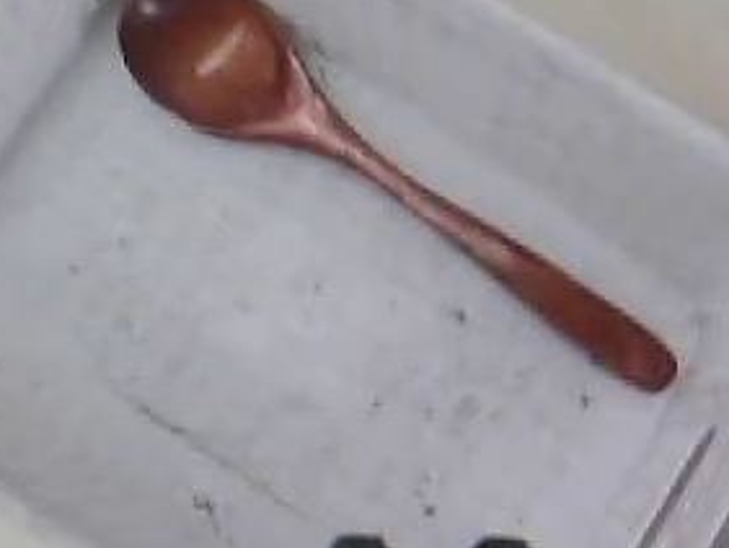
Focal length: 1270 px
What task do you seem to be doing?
Probably picking up or putting down a spoon

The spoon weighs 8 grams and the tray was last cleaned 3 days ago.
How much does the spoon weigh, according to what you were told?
The spoon weighs 8 grams.

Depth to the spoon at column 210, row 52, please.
Roughly 348mm.

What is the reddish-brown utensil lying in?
It is lying in a pale grey tray or box.

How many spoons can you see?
Just one

